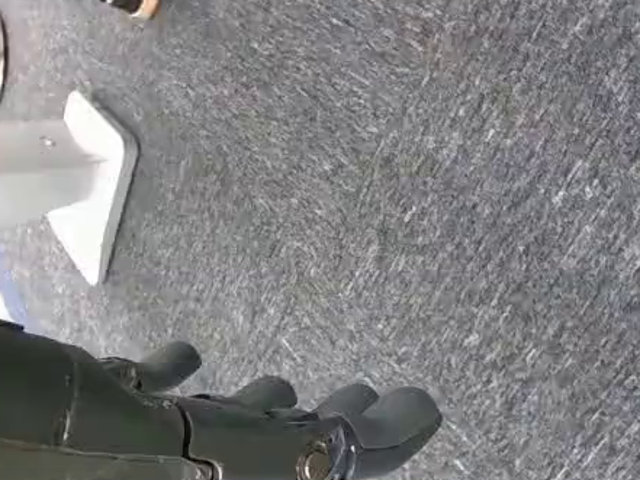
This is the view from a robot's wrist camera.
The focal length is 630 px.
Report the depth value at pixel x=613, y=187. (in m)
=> Its depth is about 0.649 meters.
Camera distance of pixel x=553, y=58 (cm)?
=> Around 68.2 centimeters.
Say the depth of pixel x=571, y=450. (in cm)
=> Approximately 68.9 centimeters.
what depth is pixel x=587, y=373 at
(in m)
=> The depth is 0.675 meters.
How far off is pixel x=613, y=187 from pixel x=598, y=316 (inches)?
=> Roughly 5.2 inches in a straight line.
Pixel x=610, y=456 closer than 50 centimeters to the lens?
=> no
